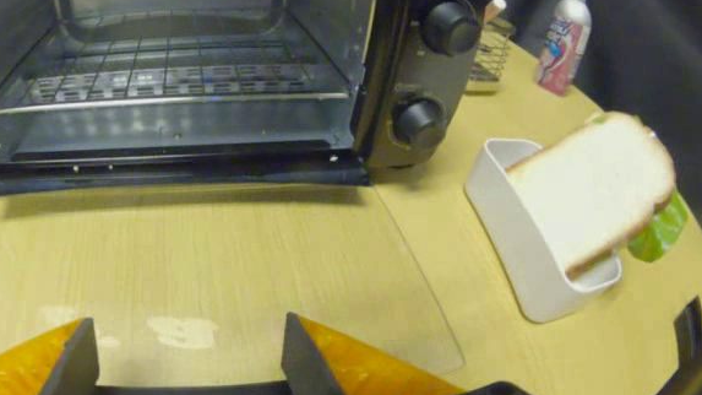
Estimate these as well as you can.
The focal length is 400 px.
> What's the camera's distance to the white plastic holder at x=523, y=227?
0.245 meters
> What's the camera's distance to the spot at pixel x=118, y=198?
0.238 meters
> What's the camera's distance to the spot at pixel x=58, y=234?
0.205 meters
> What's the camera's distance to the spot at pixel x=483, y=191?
0.294 meters
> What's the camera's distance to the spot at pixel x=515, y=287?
0.252 meters
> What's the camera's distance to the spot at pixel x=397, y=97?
0.241 meters
